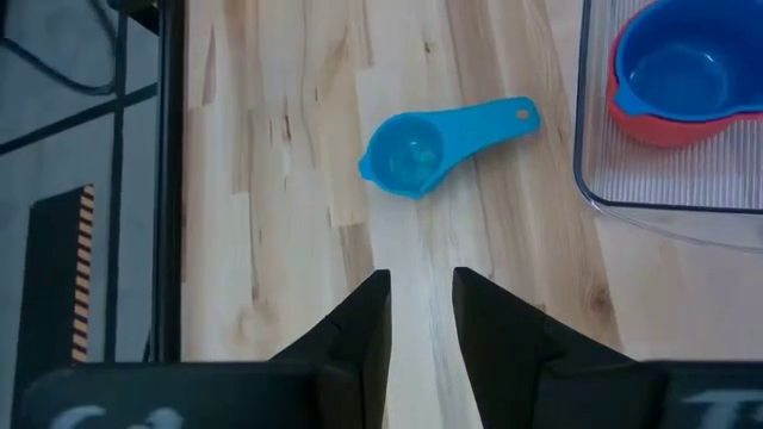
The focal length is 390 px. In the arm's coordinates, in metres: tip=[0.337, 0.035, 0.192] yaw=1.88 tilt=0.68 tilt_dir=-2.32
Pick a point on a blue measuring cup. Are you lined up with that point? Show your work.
Blue measuring cup: pixel (422, 142)
Spot straight below the gripper: (500, 300)
Gap right in the picture ≈ -0.049 m
Gap up in the picture ≈ 0.127 m
Picture right, in the arm's axes = (cos(yaw), sin(yaw)) = (cos(1.88), sin(1.88)) = (-0.304, 0.953)
Picture up, in the arm's axes = (-sin(yaw), cos(yaw)) = (-0.953, -0.304)
Move = gap right × picture right + gap up × picture up = -0.049 × (-0.304, 0.953) + 0.127 × (-0.953, -0.304) = (-0.106, -0.085) m
New position = tip + move = (0.337, 0.035) + (-0.106, -0.085) = (0.231, -0.050) m
Distance to move = √((-0.106)² + (-0.085)²) = 0.136 m
Lined up (within 0.02 m)? 0.136 ≥ 0.02, so no
